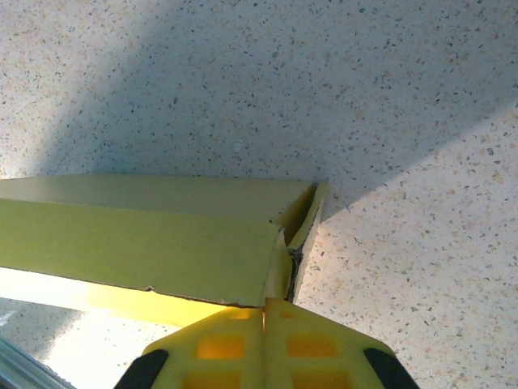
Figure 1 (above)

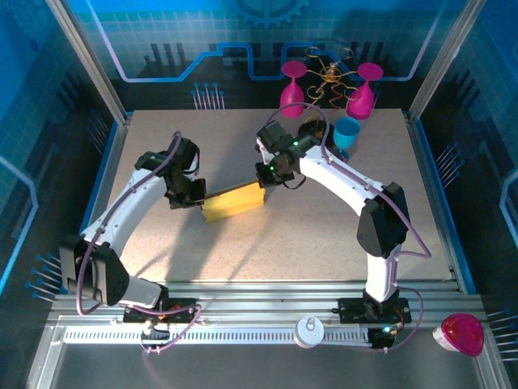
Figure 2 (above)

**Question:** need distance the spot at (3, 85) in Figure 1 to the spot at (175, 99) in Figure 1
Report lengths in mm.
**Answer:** 188 mm

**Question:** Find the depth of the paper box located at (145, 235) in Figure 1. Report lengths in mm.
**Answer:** 108 mm

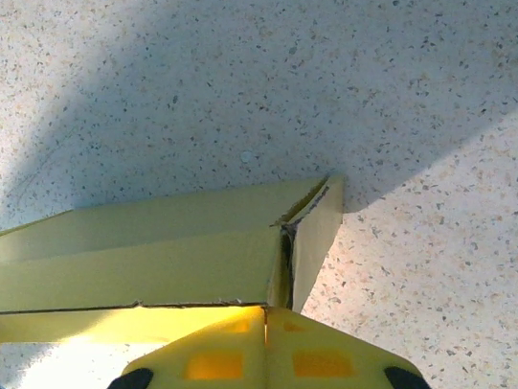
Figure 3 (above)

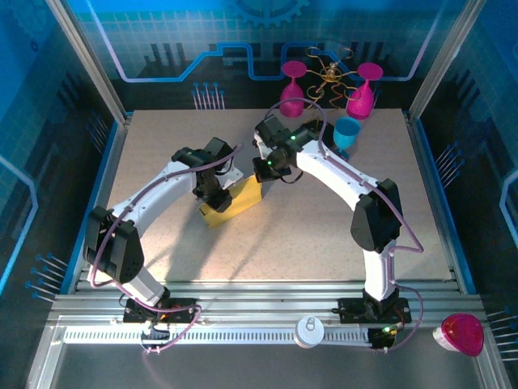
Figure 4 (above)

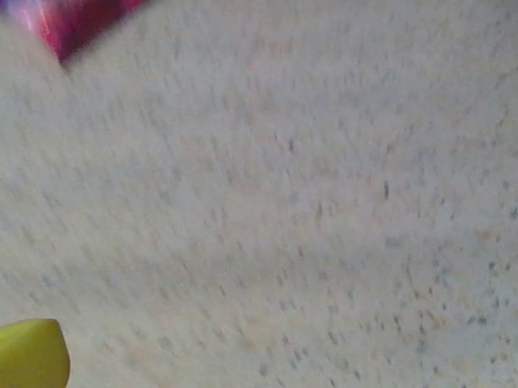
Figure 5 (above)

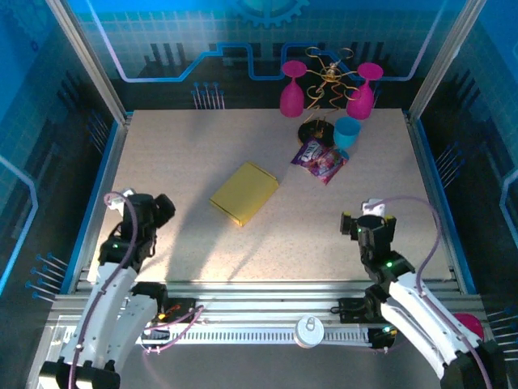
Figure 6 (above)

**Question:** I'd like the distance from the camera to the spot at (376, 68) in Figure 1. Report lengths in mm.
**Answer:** 208 mm

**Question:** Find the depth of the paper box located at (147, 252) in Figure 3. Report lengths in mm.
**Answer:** 130 mm

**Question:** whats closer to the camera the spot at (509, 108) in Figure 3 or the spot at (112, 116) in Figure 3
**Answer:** the spot at (509, 108) in Figure 3

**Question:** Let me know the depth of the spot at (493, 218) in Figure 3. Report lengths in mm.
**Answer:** 204 mm

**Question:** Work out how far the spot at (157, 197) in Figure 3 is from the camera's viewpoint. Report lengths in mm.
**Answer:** 267 mm

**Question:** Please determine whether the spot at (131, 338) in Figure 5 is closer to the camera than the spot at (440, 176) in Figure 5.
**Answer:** yes

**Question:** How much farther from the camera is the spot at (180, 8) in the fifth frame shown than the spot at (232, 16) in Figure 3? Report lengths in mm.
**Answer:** 40 mm

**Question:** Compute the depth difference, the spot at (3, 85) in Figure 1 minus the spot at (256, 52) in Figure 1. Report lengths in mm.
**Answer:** 71 mm

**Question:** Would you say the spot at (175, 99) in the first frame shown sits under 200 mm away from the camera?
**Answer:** no

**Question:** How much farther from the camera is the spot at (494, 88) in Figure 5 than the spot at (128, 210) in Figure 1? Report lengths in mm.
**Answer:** 135 mm

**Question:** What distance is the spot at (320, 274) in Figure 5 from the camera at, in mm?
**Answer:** 200 mm

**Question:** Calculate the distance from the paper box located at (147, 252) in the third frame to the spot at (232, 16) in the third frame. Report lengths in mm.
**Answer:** 172 mm

